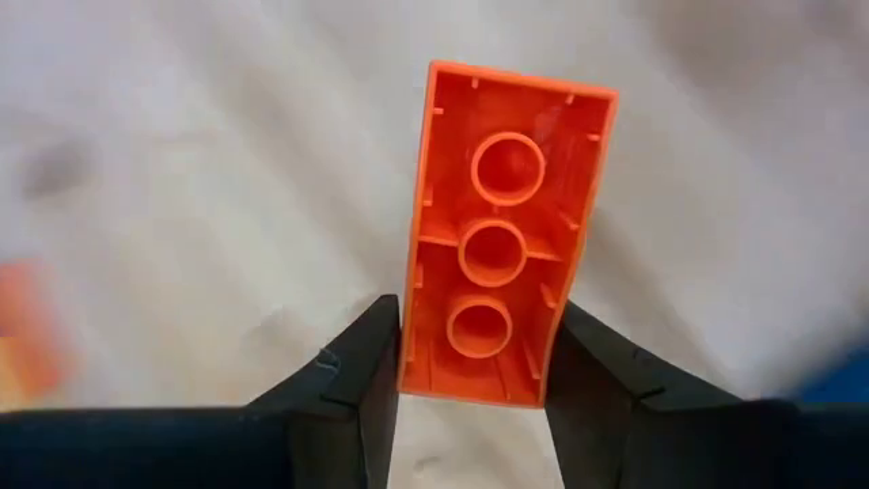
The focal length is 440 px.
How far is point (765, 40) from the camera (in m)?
0.136
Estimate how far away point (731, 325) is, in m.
0.154
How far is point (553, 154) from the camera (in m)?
0.086
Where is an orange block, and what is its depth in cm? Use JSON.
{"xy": [518, 128], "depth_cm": 8.5}
